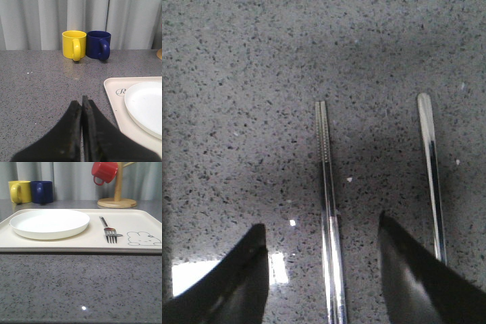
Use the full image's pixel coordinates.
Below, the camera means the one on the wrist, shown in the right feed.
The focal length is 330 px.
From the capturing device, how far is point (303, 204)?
0.702 feet

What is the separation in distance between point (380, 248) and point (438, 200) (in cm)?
12.2

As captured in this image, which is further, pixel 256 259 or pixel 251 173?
pixel 251 173

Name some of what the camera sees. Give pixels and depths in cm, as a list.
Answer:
- chopsticks [330,223]: 21.1 cm

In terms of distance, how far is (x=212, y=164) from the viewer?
0.21m

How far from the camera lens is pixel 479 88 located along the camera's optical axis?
226 millimetres

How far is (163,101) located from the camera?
0.21 m

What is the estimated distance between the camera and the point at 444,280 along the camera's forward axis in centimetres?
7.6

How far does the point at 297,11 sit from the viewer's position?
0.22 m

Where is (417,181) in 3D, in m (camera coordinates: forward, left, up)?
(0.220, -0.061, -0.013)

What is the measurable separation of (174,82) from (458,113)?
0.613ft

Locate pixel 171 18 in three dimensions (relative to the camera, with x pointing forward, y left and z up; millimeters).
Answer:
(213, 99, 93)

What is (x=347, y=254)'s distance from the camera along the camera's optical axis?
0.21 m

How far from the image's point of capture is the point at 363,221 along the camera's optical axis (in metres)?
0.22

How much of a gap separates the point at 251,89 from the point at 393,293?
15.9 cm

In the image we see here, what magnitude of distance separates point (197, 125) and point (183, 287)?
0.330 ft

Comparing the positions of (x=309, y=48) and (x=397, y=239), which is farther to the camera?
(x=309, y=48)
